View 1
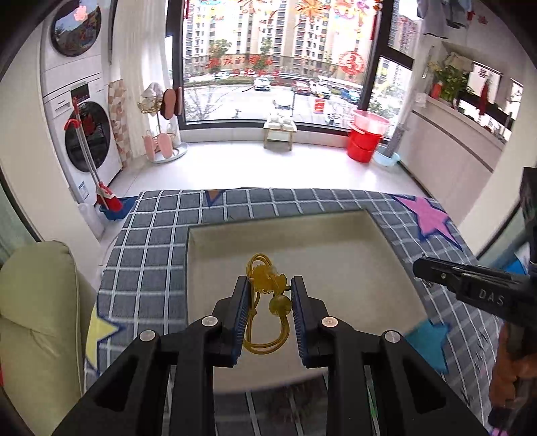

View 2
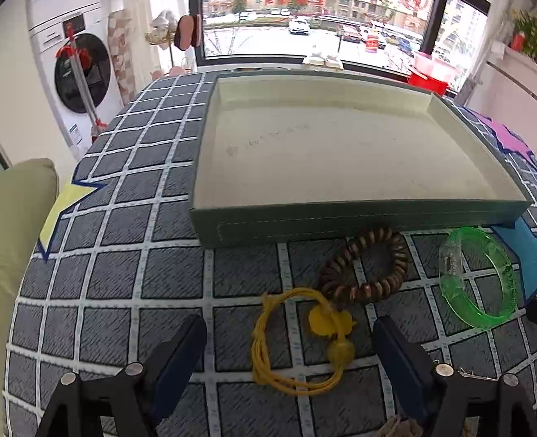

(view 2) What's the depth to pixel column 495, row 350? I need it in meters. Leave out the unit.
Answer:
0.10
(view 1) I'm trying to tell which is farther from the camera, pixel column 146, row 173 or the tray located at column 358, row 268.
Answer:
pixel column 146, row 173
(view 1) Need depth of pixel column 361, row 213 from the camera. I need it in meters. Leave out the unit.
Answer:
0.33
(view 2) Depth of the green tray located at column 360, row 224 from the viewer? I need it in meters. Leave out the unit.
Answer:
0.14
